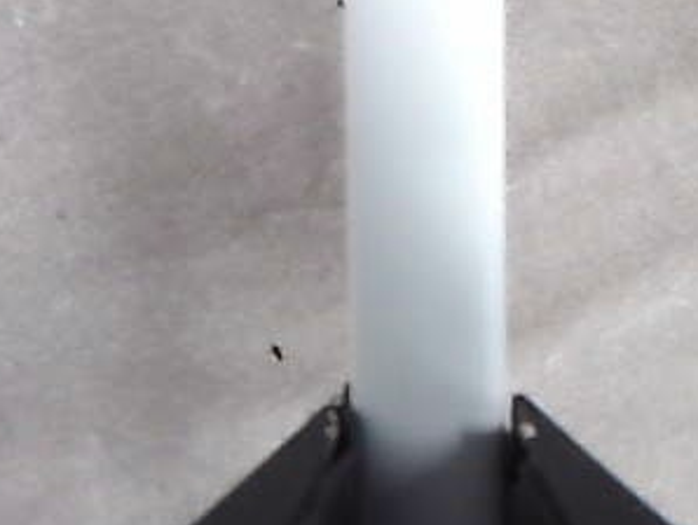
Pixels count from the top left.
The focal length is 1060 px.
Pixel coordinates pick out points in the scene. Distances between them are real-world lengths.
point (673,92) to point (603,479) dist - 26.9 cm
farther item, point (76,144) vs point (603,479) - Point (76,144)
point (610,127) depth - 34.5 cm
sensor-to-point (361,181) distance - 11.4 cm
